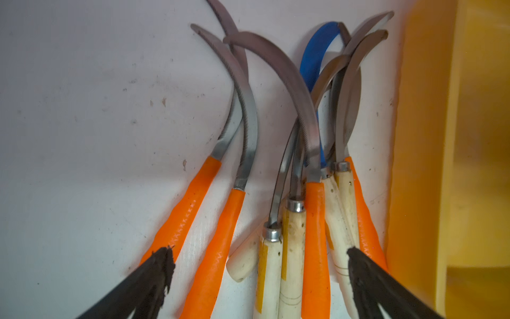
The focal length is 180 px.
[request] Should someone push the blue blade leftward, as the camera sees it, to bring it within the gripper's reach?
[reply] yes
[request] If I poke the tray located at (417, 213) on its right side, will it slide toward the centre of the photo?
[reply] yes
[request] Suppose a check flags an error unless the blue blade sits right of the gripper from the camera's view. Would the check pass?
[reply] yes
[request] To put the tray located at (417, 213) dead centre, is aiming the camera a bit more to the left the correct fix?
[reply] no
